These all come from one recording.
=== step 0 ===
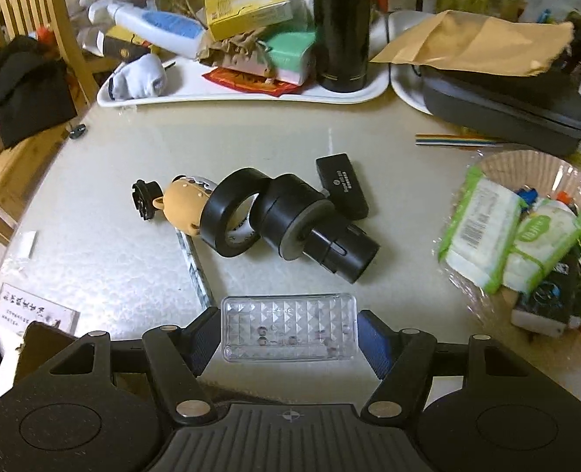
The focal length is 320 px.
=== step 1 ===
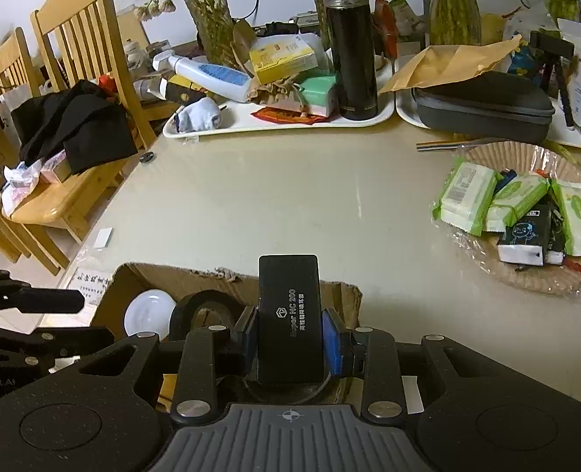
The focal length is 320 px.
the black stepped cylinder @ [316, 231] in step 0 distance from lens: 24 cm
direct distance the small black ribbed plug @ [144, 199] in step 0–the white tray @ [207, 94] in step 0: 17 cm
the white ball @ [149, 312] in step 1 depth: 27 cm
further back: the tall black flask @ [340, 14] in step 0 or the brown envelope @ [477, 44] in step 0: the tall black flask
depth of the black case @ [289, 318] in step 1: 14 cm
